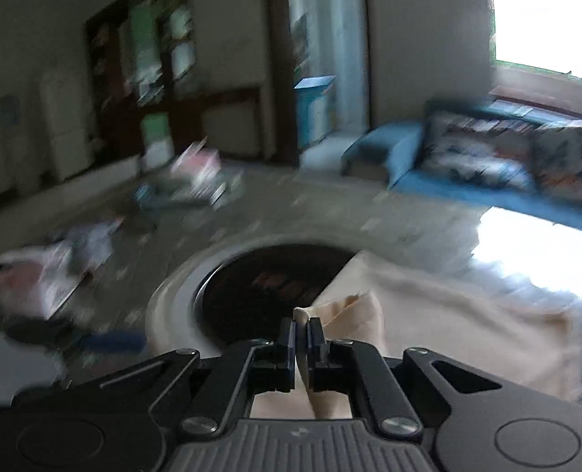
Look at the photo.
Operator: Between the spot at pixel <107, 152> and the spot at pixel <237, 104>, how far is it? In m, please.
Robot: I'd say 2.464 m.
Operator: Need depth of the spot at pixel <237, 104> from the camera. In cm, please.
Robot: Roughly 259.5 cm from the viewpoint.
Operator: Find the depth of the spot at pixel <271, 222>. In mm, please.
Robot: Depth: 552 mm.
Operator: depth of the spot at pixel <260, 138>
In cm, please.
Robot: About 268.1 cm.
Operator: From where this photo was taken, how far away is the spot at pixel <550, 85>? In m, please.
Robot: Looks like 1.783 m.
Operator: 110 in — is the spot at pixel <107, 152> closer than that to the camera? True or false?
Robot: False.
